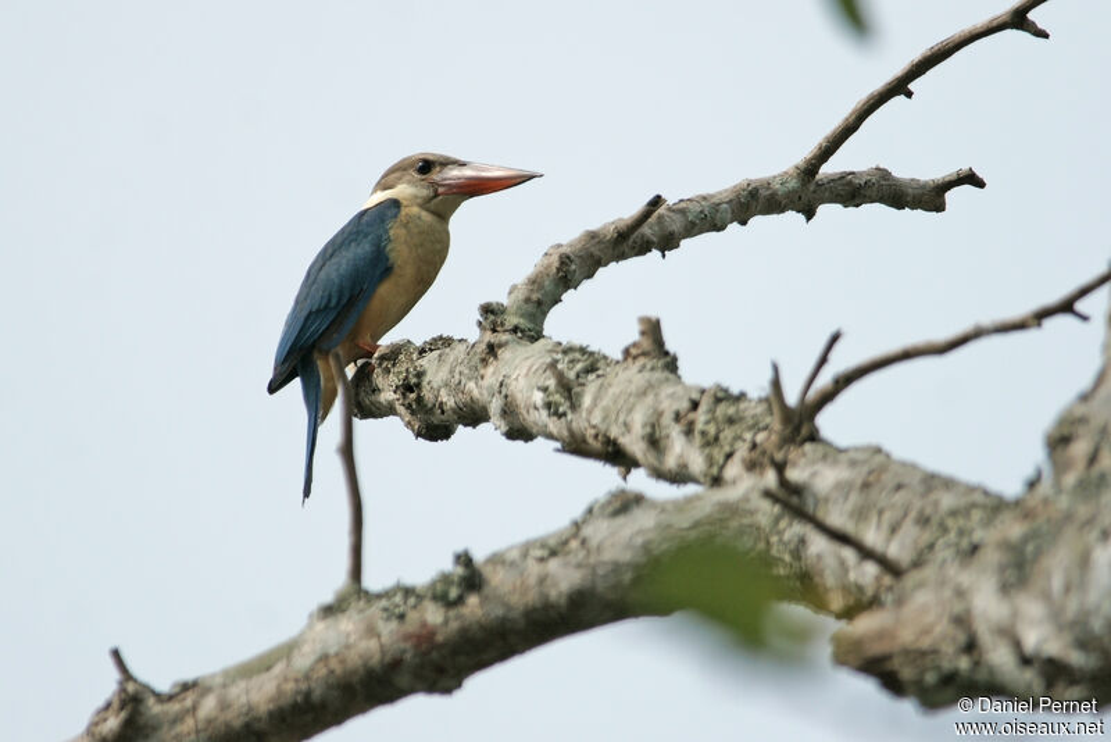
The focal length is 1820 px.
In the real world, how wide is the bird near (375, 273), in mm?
82

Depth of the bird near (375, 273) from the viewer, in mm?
1387

